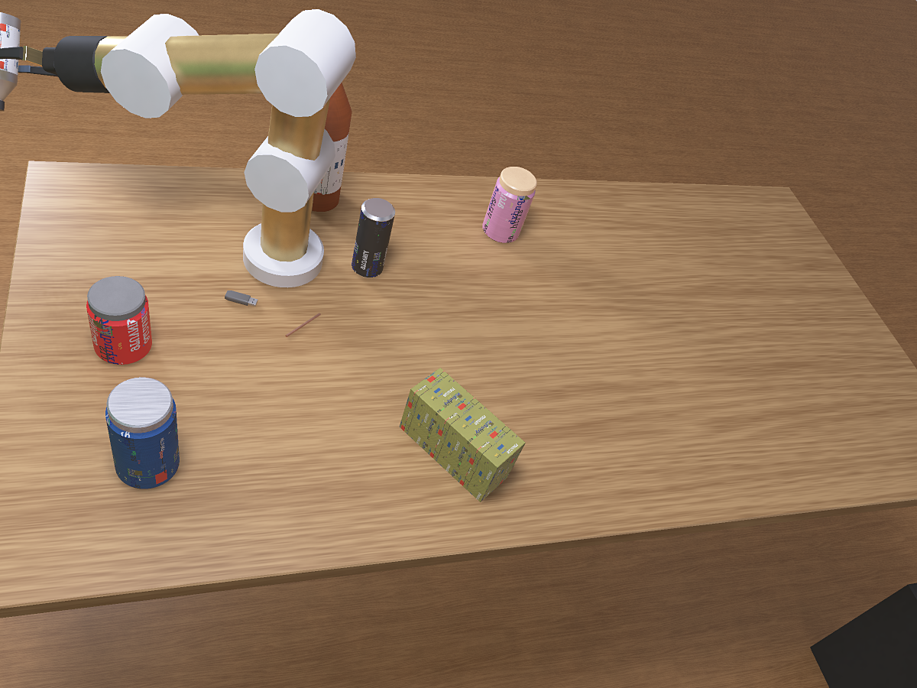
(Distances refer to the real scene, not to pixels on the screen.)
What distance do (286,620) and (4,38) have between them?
1276 mm

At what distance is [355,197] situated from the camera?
145.5cm

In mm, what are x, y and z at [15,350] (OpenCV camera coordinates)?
(-605, 9, 1098)

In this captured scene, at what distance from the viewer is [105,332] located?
3.485 feet

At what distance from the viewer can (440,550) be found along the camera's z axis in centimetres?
105.1

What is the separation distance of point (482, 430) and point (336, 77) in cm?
49.4

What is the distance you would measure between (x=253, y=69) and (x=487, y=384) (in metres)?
0.56

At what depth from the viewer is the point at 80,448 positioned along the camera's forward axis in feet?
3.37

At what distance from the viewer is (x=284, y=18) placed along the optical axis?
3405 mm

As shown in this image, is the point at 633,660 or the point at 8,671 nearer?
the point at 8,671

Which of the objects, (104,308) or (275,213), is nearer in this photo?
(104,308)

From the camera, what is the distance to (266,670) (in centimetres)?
173.5

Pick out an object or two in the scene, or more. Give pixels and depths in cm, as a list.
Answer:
- box (460, 433): 106.1 cm
- jar (143, 432): 91.9 cm

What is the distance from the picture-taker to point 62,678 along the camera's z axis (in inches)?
64.49

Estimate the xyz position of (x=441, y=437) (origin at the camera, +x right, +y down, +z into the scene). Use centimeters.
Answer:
(-2.3, 12.8, 109.6)

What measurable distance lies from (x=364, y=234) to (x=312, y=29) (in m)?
0.34

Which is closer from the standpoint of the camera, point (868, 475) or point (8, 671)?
point (868, 475)

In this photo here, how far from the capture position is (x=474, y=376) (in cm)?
125.1
